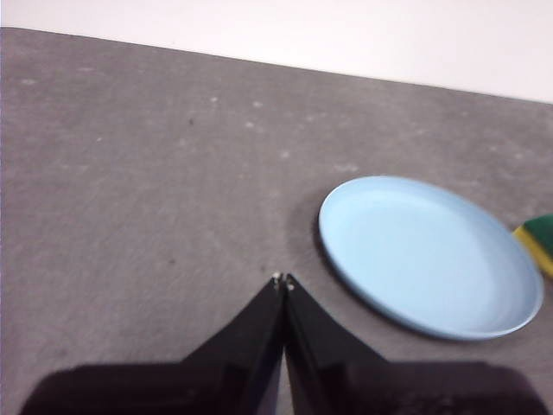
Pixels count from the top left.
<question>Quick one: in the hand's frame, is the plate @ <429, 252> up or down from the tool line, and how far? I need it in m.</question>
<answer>0.103 meters down</answer>
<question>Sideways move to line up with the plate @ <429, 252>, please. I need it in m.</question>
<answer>0.142 meters to the right</answer>
